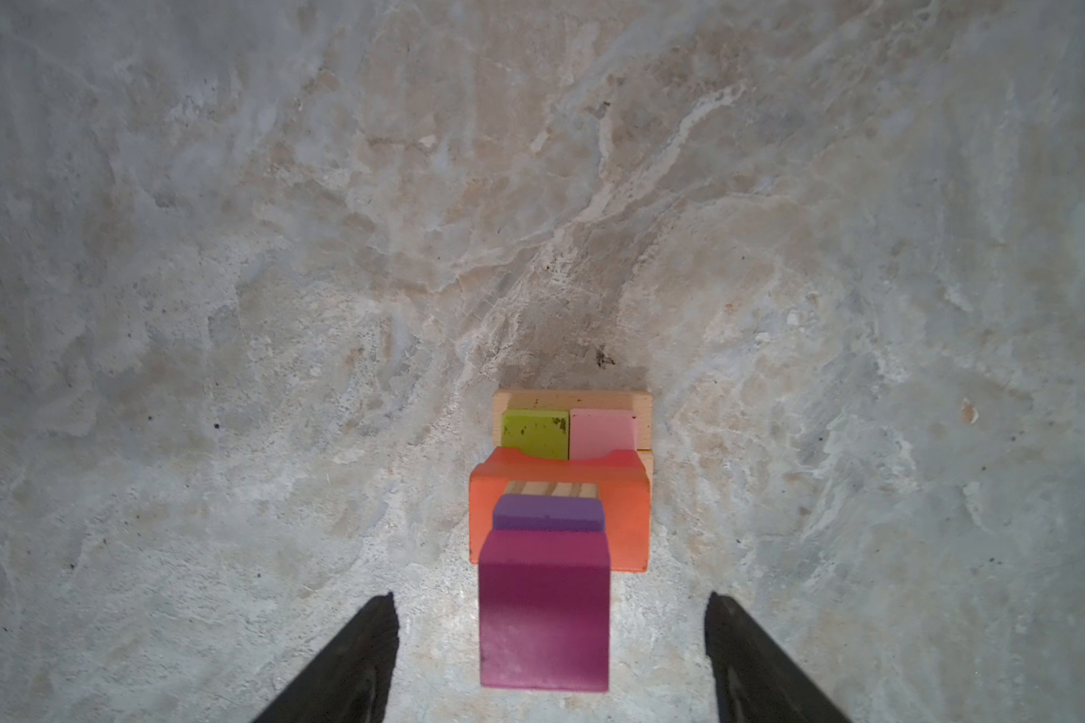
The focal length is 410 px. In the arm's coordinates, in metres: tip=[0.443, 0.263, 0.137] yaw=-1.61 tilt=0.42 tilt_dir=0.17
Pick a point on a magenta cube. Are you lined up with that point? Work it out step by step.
Magenta cube: at (543, 624)
Where the gripper would land: (546, 610)
Gap right in the picture ~ -0.001 m
Gap up in the picture ~ -0.003 m
Picture right, in the arm's axes = (cos(yaw), sin(yaw)) = (cos(-1.61), sin(-1.61)) = (-0.039, -0.999)
Picture up, in the arm's axes = (-sin(yaw), cos(yaw)) = (0.999, -0.039)
Move = gap right * picture right + gap up * picture up = -0.001 * (-0.039, -0.999) + (-0.003) * (0.999, -0.039) = (-0.003, 0.001) m
Target = tip + move = (0.443, 0.263) + (-0.003, 0.001) = (0.440, 0.264) m
Length of the move = sqrt((-0.003)**2 + 0.001**2) = 0.003 m
Lined up (within 0.02 m)? 0.003 < 0.02, so yes
